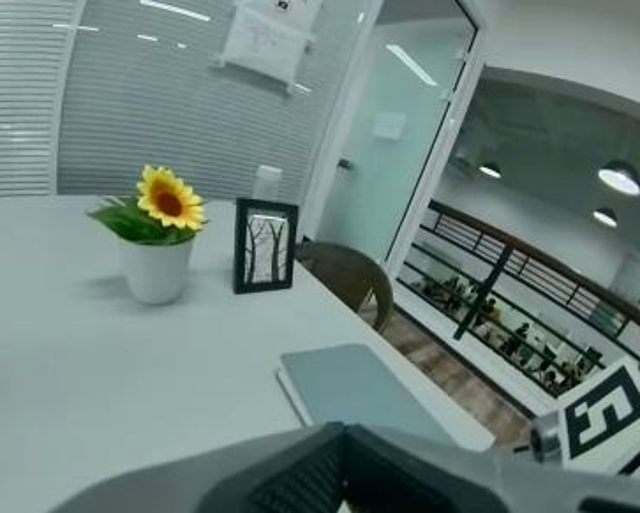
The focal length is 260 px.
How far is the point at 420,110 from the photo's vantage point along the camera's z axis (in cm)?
184.5

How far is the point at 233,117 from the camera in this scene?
1.021 meters

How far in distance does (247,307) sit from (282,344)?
9.4cm

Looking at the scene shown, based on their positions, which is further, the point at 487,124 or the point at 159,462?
the point at 487,124

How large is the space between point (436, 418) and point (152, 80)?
1219mm

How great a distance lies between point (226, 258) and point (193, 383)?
1.047ft

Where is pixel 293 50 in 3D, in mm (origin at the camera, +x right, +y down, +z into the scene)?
(-123, -861, 987)

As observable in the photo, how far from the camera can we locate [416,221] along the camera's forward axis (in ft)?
6.541

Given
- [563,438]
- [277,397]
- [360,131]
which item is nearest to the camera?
[563,438]

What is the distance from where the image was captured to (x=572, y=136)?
9.727ft

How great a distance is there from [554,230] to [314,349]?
238.73 inches

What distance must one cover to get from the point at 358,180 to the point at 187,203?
212.8 centimetres

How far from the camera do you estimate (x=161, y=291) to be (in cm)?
33.9

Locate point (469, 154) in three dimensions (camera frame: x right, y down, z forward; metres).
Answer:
(2.885, -2.093, 4.667)

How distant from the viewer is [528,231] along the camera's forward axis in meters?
4.585

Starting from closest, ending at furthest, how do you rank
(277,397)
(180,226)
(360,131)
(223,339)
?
(277,397) → (180,226) → (223,339) → (360,131)

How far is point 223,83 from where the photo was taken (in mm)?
932

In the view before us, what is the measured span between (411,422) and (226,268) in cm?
40.8

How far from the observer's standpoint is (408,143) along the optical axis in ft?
6.344

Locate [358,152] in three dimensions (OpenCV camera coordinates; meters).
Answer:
(0.333, -0.936, 2.313)

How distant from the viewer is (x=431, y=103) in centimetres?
177.7

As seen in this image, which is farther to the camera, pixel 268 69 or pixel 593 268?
pixel 593 268

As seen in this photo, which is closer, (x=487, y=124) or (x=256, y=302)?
(x=256, y=302)
